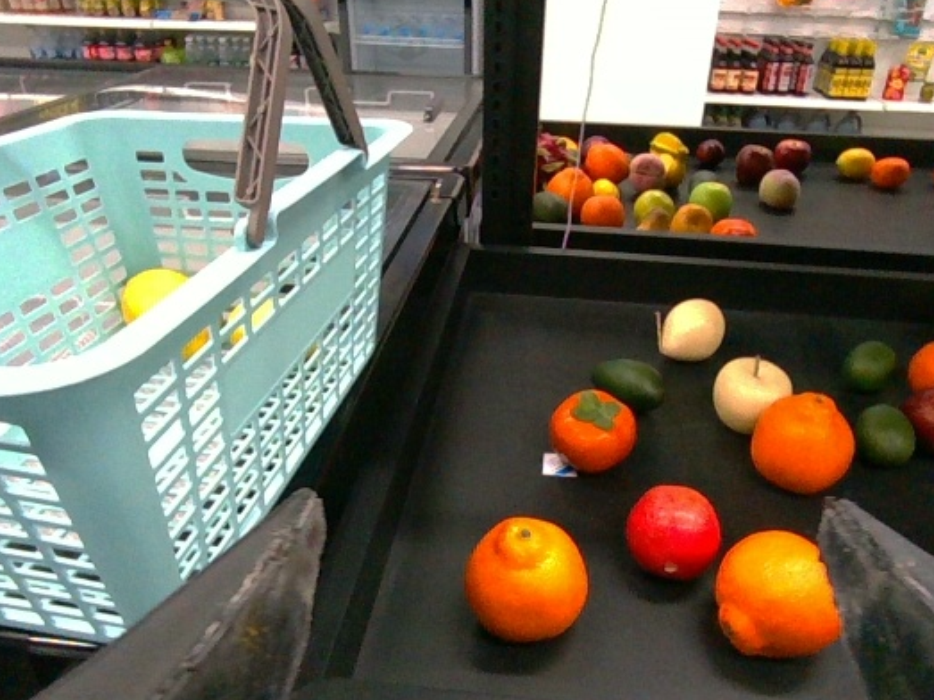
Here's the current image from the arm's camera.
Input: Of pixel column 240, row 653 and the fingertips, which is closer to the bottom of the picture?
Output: pixel column 240, row 653
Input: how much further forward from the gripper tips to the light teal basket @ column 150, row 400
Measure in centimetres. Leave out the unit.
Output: 16.1
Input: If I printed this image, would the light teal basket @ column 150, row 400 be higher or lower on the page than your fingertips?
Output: higher
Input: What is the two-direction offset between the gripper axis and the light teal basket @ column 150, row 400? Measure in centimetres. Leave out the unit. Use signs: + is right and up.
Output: (-15.0, -8.2)
